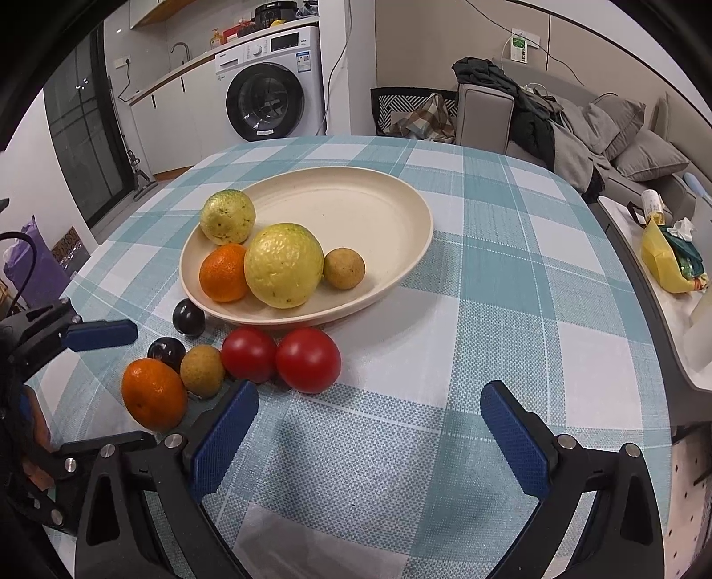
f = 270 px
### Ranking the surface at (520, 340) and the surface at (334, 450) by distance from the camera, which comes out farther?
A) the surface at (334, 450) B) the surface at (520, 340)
B

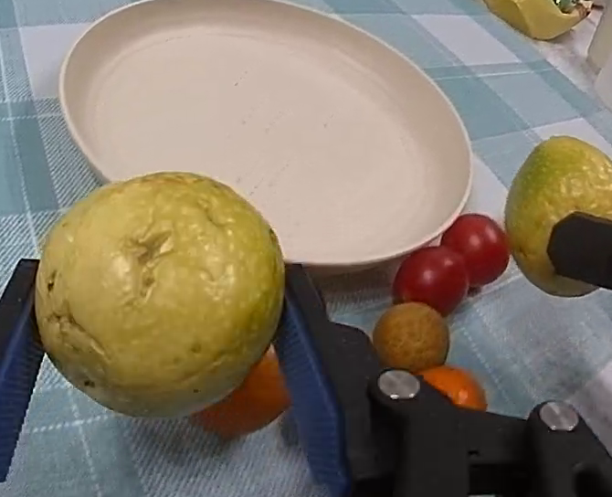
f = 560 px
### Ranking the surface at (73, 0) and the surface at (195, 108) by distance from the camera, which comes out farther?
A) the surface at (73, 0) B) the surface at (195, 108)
A

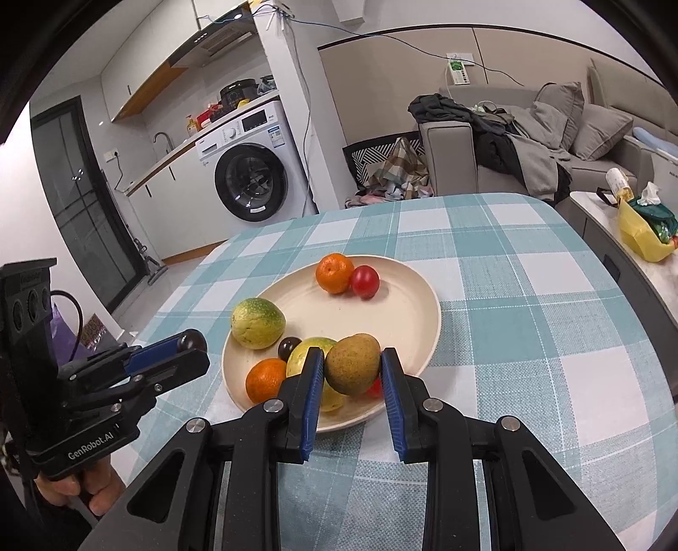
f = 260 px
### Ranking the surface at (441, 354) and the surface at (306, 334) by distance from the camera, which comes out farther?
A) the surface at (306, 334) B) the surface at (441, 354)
A

